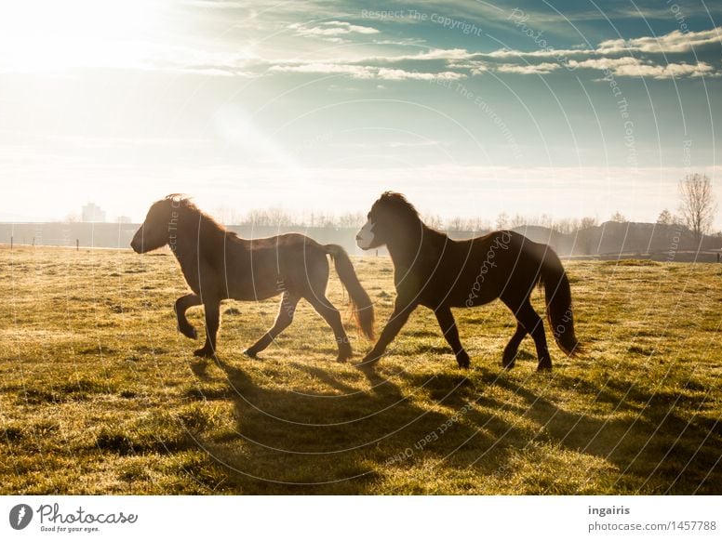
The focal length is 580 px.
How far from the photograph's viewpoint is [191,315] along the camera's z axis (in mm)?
18111

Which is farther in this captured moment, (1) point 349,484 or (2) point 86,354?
(2) point 86,354

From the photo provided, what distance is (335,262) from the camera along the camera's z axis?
11994 millimetres

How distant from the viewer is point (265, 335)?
1244 cm

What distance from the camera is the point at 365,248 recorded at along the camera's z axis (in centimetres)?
1113

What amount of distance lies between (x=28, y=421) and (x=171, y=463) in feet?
8.66

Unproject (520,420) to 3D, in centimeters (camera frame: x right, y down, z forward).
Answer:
(238, 225, 860)

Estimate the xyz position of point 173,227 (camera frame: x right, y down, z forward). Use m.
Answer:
(-3.93, -0.91, 12.11)

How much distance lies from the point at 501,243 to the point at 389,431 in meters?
4.36

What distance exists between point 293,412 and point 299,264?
373cm

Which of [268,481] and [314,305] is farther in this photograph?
[314,305]

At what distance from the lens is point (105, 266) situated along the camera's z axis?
98.9 feet

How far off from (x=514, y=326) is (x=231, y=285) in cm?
858

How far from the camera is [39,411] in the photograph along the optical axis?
869cm

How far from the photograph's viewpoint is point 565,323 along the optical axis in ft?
35.3

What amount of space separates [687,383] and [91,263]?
2916cm

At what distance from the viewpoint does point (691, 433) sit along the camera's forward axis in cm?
815

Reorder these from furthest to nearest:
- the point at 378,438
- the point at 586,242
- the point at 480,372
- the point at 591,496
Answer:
the point at 586,242 → the point at 480,372 → the point at 378,438 → the point at 591,496

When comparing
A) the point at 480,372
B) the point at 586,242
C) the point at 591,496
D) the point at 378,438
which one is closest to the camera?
the point at 591,496

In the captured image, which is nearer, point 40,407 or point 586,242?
point 40,407

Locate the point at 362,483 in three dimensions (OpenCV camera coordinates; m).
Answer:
(0.02, 2.47, 6.65)

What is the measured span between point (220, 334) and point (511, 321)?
8.44 meters

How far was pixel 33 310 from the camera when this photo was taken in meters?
18.9
